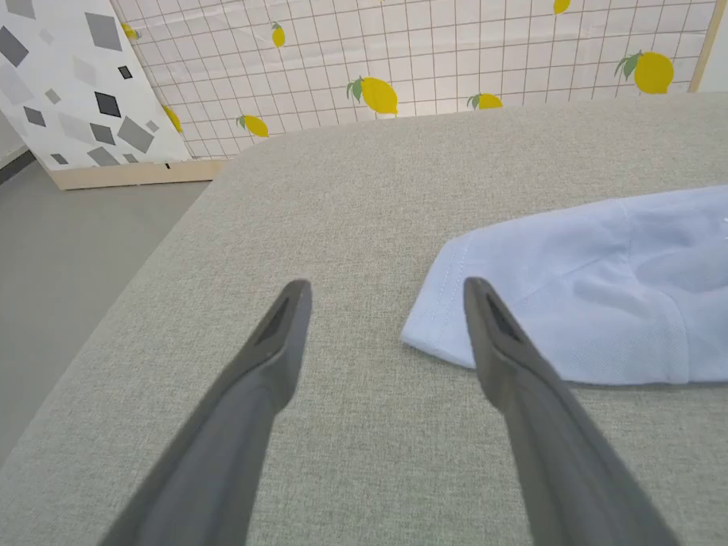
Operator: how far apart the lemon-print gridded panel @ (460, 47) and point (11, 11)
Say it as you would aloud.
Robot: one hundred seven centimetres
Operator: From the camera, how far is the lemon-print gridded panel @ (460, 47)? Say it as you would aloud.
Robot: eighty centimetres
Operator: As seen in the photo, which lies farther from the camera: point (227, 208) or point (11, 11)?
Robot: point (11, 11)
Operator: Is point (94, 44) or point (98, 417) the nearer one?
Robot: point (98, 417)
